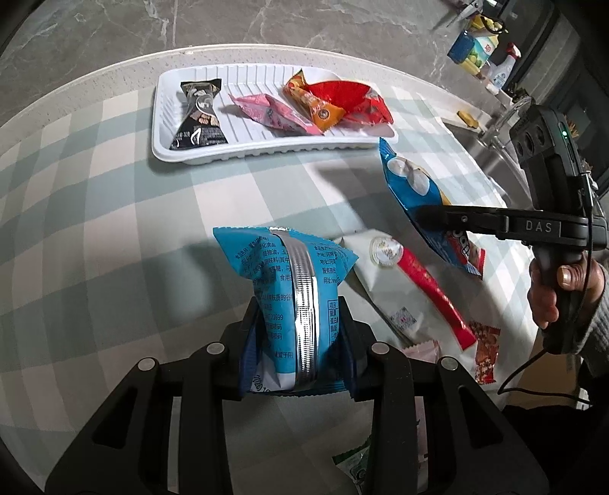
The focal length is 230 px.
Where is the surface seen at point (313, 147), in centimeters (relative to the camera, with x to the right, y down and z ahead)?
(1.7, -10.6, 23.2)

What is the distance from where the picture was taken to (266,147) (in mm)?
189

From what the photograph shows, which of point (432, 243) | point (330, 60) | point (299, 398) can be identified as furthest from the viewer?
point (330, 60)

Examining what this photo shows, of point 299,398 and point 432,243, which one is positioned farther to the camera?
point 432,243

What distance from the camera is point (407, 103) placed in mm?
410

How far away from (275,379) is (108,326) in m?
0.124

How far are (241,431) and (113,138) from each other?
29.7 centimetres

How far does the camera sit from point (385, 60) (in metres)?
0.355

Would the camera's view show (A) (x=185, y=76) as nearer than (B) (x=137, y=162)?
No

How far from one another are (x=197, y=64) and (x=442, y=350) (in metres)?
0.424

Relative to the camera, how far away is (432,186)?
0.157 meters

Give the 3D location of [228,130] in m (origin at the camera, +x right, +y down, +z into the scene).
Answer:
(-0.074, -0.125, 0.222)

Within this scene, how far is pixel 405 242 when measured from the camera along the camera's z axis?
0.214 meters

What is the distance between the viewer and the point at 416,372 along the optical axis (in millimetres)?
66

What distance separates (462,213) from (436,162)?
0.790ft

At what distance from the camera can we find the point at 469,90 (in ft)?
1.728

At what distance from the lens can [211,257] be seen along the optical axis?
159 millimetres

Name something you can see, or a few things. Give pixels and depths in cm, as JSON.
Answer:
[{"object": "light blue snack bag", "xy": [293, 289], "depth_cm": 8.6}, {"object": "black packet", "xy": [200, 114], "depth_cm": 17.6}, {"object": "white tray", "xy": [191, 155], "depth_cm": 16.0}]
